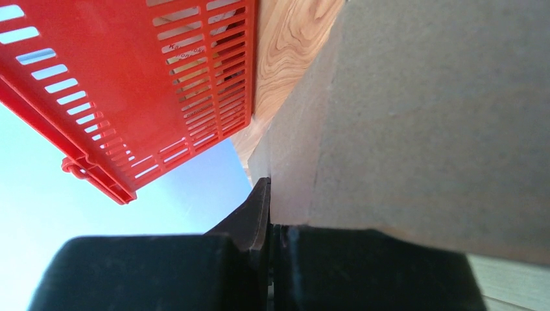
1. Report the depth value at pixel (87, 250). Use centimetres. A rough figure will do.
3 centimeters
2. Who is nearer to the camera, pixel (198, 166) or pixel (275, 217)?
pixel (275, 217)
3. Say the depth of pixel (141, 211). Use centimetres. A rough figure will do.
72 centimeters
4. Of pixel (35, 45) and pixel (186, 84), which is a longer way from the camera?
pixel (186, 84)
5. what is distance between pixel (186, 84) and pixel (198, 166)
Use centimetres. A rough figure will do.
49 centimeters
6. Estimate how far from the lens pixel (101, 197) is. Use centimetres. A rough figure will do.
70 centimeters
7. Let me check the distance from pixel (275, 217) to pixel (35, 45). Use centimetres. A rough figure will do.
22 centimeters
